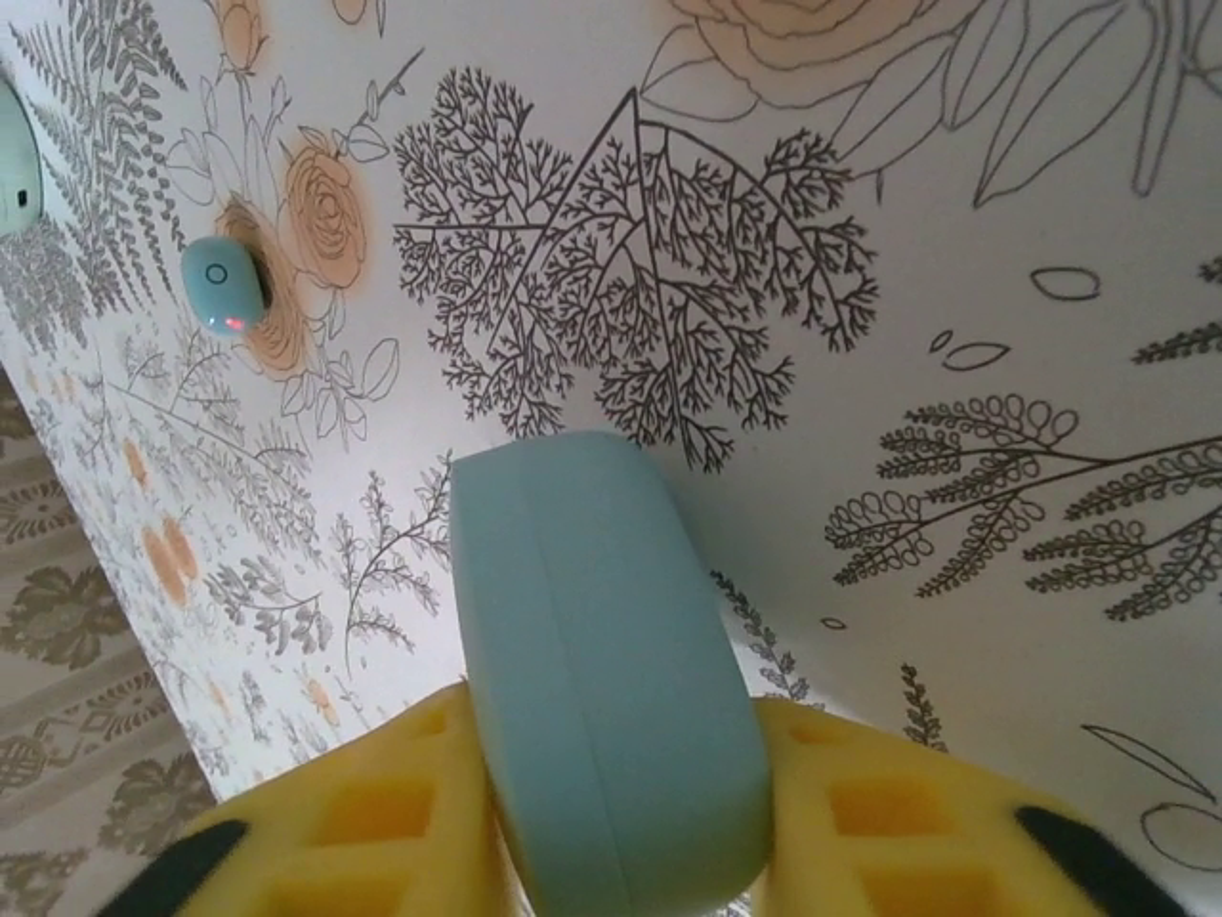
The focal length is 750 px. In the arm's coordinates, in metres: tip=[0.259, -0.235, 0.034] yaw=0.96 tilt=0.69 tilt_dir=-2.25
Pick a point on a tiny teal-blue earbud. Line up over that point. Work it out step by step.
Tiny teal-blue earbud: pixel (226, 287)
Going straight down, the gripper lands at: (729, 643)
Offset right in the picture ≈ -0.124 m
Offset up in the picture ≈ 0.041 m
Picture right, in the arm's axes = (cos(yaw), sin(yaw)) = (cos(0.96), sin(0.96)) = (0.574, 0.819)
Picture up, in the arm's axes = (-sin(yaw), cos(yaw)) = (-0.819, 0.574)
Move = offset right × picture right + offset up × picture up = -0.124 × (0.574, 0.819) + 0.041 × (-0.819, 0.574) = (-0.105, -0.078) m
Target = tip + move = (0.259, -0.235) + (-0.105, -0.078) = (0.154, -0.313) m
Distance to move = √((-0.105)² + (-0.078)²) = 0.131 m
Already lined up (within 0.02 m)? 0.131 ≥ 0.02, so no
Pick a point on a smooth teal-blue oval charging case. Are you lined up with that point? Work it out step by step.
Smooth teal-blue oval charging case: pixel (602, 669)
Going straight down, the gripper lands at: (729, 643)
Offset right in the picture ≈ 0.006 m (measured in the arm's xy plane; from this camera angle, the point appears left of the landing spot)
Offset up in the picture ≈ 0.020 m (measured in the arm's xy plane; from this camera angle, the point appears below the landing spot)
Picture right, in the arm's axes = (cos(yaw), sin(yaw)) = (cos(0.96), sin(0.96)) = (0.574, 0.819)
Picture up, in the arm's axes = (-sin(yaw), cos(yaw)) = (-0.819, 0.574)
Move = offset right × picture right + offset up × picture up = 0.006 × (0.574, 0.819) + 0.020 × (-0.819, 0.574) = (-0.013, 0.016) m
Target = tip + move = (0.259, -0.235) + (-0.013, 0.016) = (0.246, -0.219) m
Distance to move = √((-0.013)² + 0.016²) = 0.021 m
Lined up (within 0.02 m)? 0.021 ≥ 0.02, so no
